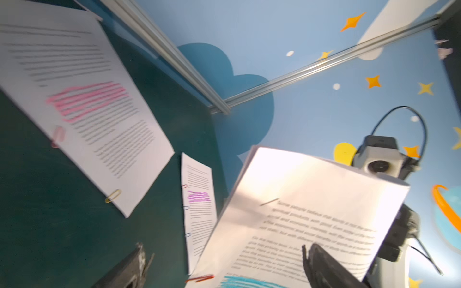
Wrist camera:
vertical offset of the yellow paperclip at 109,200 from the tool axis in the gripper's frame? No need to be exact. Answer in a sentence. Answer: The gripper's vertical error to the yellow paperclip at 109,200, expressed in its own frame, is 82 millimetres down.
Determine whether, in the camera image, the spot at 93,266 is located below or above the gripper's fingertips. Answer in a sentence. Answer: In the camera image, the spot at 93,266 is below the gripper's fingertips.
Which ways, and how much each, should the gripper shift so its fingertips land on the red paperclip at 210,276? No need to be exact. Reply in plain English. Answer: 15 millimetres left, 65 millimetres down and 21 millimetres forward in the hand's frame.
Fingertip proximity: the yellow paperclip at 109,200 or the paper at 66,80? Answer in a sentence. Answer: Go with the yellow paperclip.
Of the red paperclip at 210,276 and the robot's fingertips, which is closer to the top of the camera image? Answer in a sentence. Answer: The robot's fingertips are nearer the top of the camera image than the red paperclip at 210,276.
